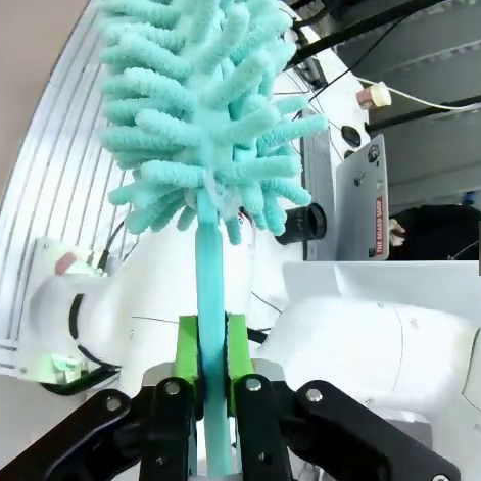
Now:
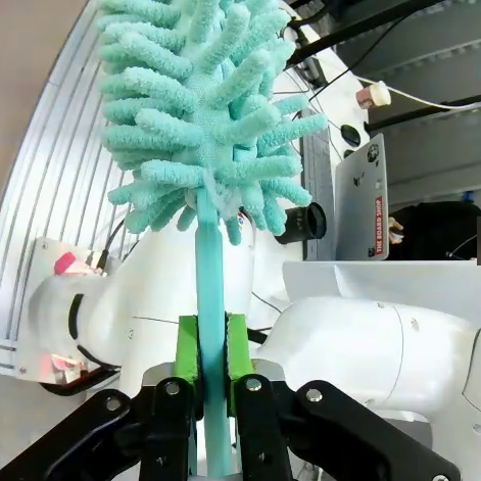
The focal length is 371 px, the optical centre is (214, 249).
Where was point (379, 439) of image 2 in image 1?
on the gripper
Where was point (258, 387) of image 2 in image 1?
on the gripper
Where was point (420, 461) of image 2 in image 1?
on the gripper
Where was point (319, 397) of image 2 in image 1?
on the gripper
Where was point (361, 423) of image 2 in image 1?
on the gripper
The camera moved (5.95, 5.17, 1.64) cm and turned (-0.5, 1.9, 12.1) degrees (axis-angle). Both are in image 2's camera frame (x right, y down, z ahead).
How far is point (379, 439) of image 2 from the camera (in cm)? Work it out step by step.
In image 1: it moves with the camera, so can't triangulate
Depth ≈ 8.2 cm
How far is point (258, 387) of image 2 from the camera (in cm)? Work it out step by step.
In image 1: it moves with the camera, so can't triangulate
Depth ≈ 10.7 cm
